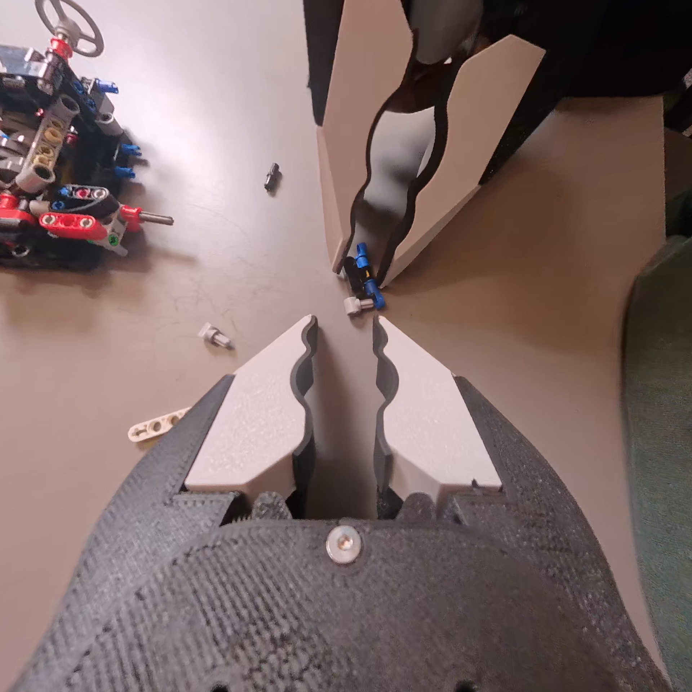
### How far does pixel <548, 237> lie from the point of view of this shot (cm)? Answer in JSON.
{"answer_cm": 17.9}

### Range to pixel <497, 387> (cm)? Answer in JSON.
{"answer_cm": 15.5}

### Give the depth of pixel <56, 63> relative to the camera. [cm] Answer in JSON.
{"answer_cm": 12.6}

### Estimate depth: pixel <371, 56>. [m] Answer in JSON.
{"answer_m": 0.098}

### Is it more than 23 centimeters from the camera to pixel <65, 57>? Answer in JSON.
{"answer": false}

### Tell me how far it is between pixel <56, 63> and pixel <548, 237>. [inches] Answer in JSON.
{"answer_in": 10.3}

